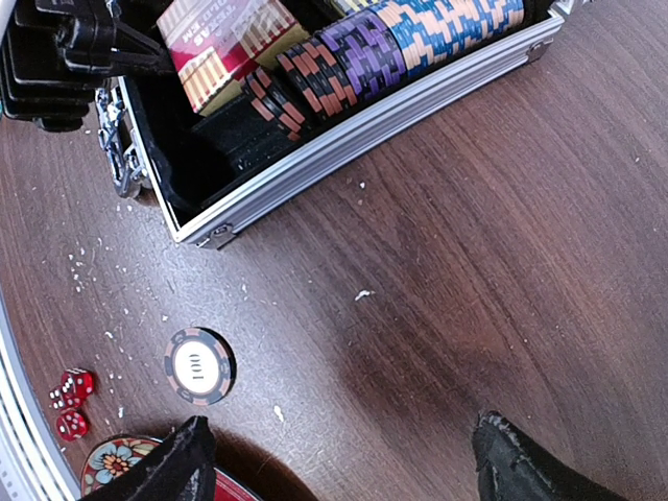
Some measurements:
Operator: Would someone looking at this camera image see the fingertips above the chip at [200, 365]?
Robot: no
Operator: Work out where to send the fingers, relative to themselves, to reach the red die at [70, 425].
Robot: left 17.1 cm, down 7.9 cm, forward 3.8 cm
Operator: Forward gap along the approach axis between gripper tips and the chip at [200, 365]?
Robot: 5.9 cm
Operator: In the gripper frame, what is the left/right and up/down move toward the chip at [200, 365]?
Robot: left 7.0 cm, down 2.9 cm
